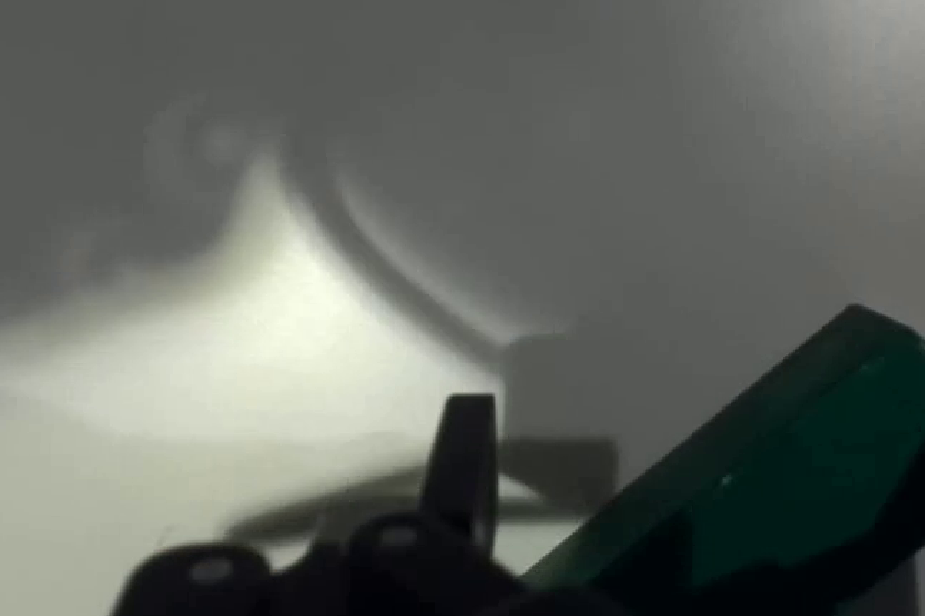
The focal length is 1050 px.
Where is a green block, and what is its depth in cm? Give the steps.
Pixel: (854, 452)
Opposite edges: (701, 427), (845, 605)
Size in the image = sqrt((845 - 701)^2 + (605 - 427)^2) = 229 px
Real size: about 4.4 cm
Depth = focal length * real size / size in the image = 1050 * 4.4 / 229 = 20.2 cm
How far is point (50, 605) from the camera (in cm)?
22.2
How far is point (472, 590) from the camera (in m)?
0.104
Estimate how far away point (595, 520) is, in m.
0.216
